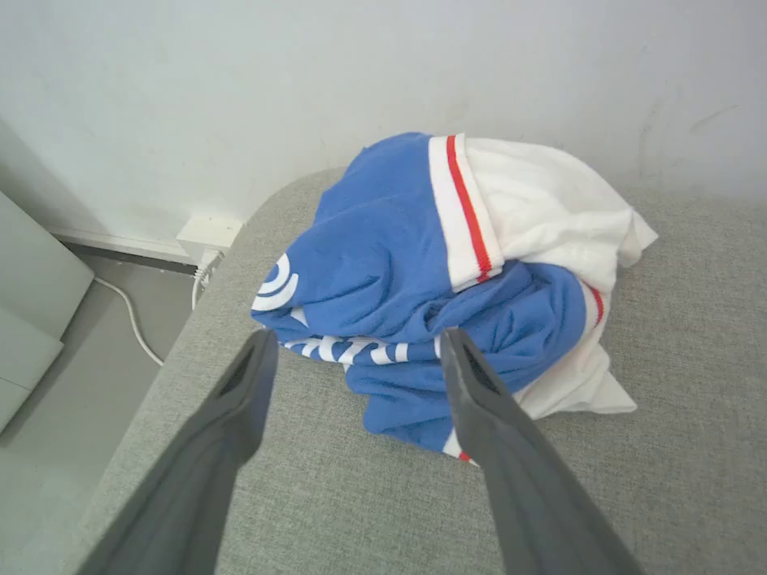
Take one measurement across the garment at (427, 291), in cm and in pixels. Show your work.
True span ≈ 15.9 cm
Opposite edges: (270, 273), (606, 312)
Span in the image = √((606 - 270)² + (312 - 273)²) = 338 px
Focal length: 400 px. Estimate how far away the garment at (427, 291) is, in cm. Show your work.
Distance from the camera = focal length · true span / span in the image = 400 · 15.9 / 338 = 18.8 cm
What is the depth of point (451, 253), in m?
0.171
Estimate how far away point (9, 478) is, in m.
0.604
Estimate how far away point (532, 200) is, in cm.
18.0
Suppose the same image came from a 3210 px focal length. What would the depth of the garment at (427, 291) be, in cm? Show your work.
Distance from the camera = focal length · true span / span in the image = 3210 · 15.9 / 338 = 151.0 cm
